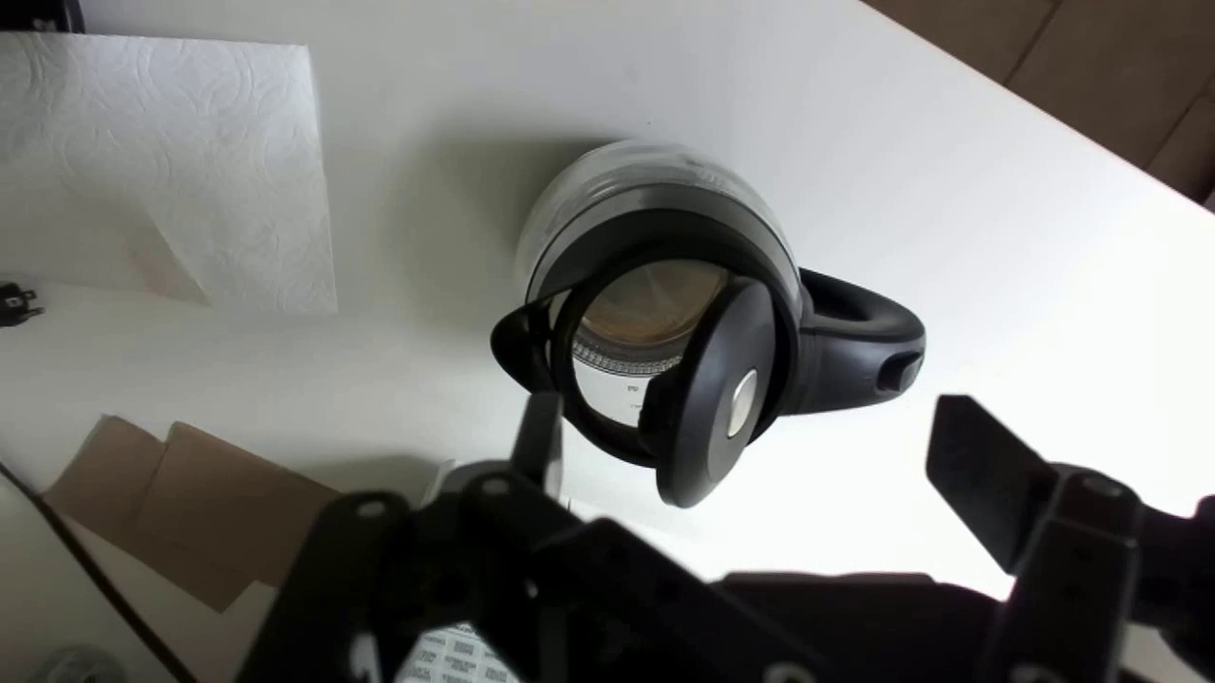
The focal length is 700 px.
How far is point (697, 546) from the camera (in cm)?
58.5
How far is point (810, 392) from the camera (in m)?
0.303
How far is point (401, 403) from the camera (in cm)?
53.2
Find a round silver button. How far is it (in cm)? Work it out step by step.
Location: (744, 392)
Edges: (734, 436), (750, 369)
Size in the image = sqrt((750 - 734)**2 + (436 - 369)**2) = 69 px
Real size ~ 2.8 cm
Distance from the camera = focal length * real size / size in the image = 700 * 2.8 / 69 = 28.4 cm
